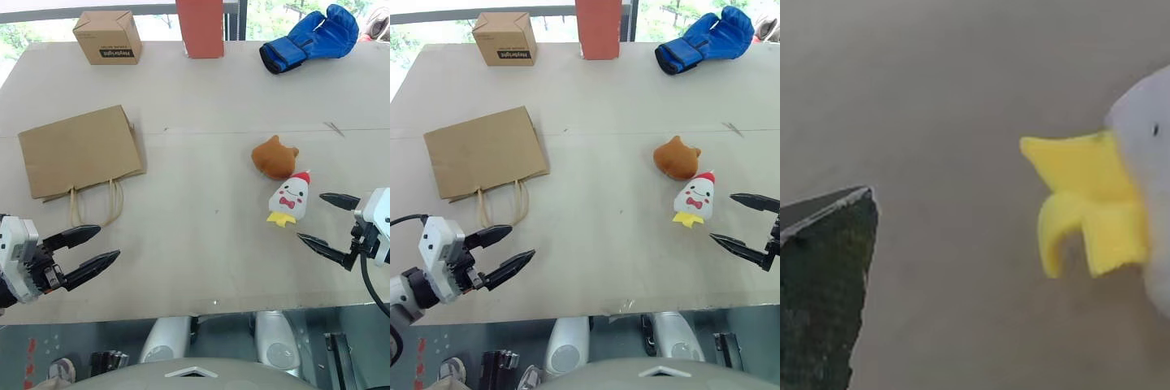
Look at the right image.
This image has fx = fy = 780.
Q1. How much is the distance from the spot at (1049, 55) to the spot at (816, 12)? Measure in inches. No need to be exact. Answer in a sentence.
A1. In the real scene, the spot at (1049, 55) and the spot at (816, 12) are separated by 3 inches, point to point.

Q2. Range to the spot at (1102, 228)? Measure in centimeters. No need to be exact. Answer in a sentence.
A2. In camera coordinates, the spot at (1102, 228) has a depth of 15 centimeters.

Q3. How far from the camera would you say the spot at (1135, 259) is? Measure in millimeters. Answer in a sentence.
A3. The distance between the lens and the spot at (1135, 259) is 149 millimeters.

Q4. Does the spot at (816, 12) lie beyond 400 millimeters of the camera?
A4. No.

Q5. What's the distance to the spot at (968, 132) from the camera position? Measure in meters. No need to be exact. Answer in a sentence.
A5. From the viewpoint of this photo, the spot at (968, 132) is 0.20 meters away.

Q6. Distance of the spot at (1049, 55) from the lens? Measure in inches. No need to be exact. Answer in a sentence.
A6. The estimated depth of the spot at (1049, 55) from the camera is 8 inches.

